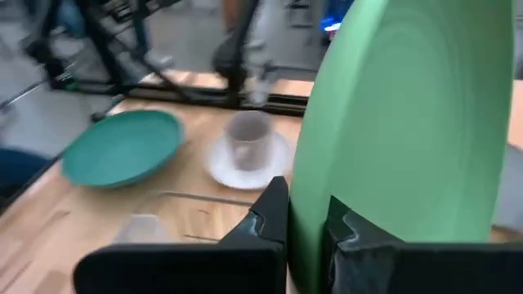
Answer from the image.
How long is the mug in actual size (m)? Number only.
0.131
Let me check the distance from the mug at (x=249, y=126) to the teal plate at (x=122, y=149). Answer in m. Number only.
0.307
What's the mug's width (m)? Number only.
0.092
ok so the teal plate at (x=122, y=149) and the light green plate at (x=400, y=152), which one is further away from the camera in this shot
teal plate
